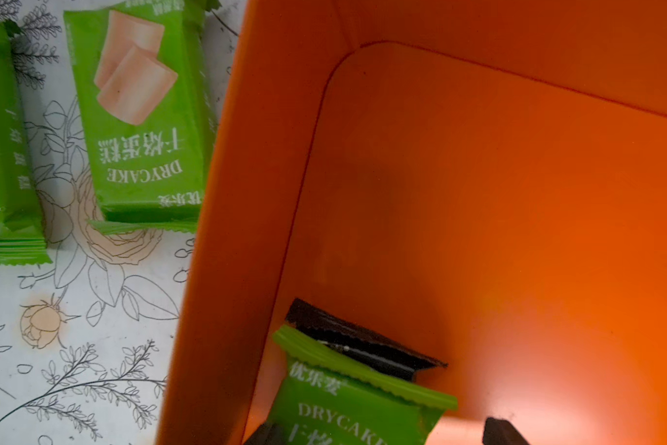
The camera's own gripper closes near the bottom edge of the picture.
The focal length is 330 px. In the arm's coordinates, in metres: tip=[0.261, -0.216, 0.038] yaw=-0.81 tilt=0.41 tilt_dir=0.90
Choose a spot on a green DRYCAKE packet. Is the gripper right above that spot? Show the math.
Green DRYCAKE packet: pixel (361, 406)
Where the gripper would land: (377, 433)
Error right in the picture ~ -0.004 m
Error up in the picture ~ 0.011 m
Picture right, in the arm's axes = (cos(yaw), sin(yaw)) = (cos(-0.81), sin(-0.81)) = (0.689, -0.724)
Picture up, in the arm's axes = (-sin(yaw), cos(yaw)) = (0.724, 0.689)
Move = error right * picture right + error up * picture up = -0.004 * (0.689, -0.724) + 0.011 * (0.724, 0.689) = (0.005, 0.010) m
Target = tip + move = (0.261, -0.216) + (0.005, 0.010) = (0.266, -0.206) m
Distance to move = sqrt(0.005**2 + 0.010**2) = 0.011 m
Lined up (within 0.02 m)? 0.011 < 0.02, so yes
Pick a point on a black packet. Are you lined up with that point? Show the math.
Black packet: pixel (361, 347)
Where the gripper would land: (377, 433)
Error right in the picture ~ -0.005 m
Error up in the picture ~ 0.020 m
Picture right, in the arm's axes = (cos(yaw), sin(yaw)) = (cos(-0.81), sin(-0.81)) = (0.689, -0.724)
Picture up, in the arm's axes = (-sin(yaw), cos(yaw)) = (0.724, 0.689)
Move = error right * picture right + error up * picture up = -0.005 * (0.689, -0.724) + 0.020 * (0.724, 0.689) = (0.011, 0.017) m
Target = tip + move = (0.261, -0.216) + (0.011, 0.017) = (0.272, -0.199) m
Distance to move = sqrt(0.011**2 + 0.017**2) = 0.02025 m
Lined up (within 0.02 m)? 0.02025 >= 0.02, so no
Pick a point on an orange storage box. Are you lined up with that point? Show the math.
Orange storage box: pixel (564, 218)
Where the gripper would land: (377, 433)
Error right in the picture ~ 0.064 m
Error up in the picture ~ 0.058 m
Picture right, in the arm's axes = (cos(yaw), sin(yaw)) = (cos(-0.81), sin(-0.81)) = (0.689, -0.724)
Picture up, in the arm's axes = (-sin(yaw), cos(yaw)) = (0.724, 0.689)
Move = error right * picture right + error up * picture up = 0.064 * (0.689, -0.724) + 0.058 * (0.724, 0.689) = (0.086, -0.006) m
Target = tip + move = (0.261, -0.216) + (0.086, -0.006) = (0.347, -0.222) m
Distance to move = sqrt(0.086**2 + (-0.006)**2) = 0.086 m
Lined up (within 0.02 m)? 0.086 >= 0.02, so no
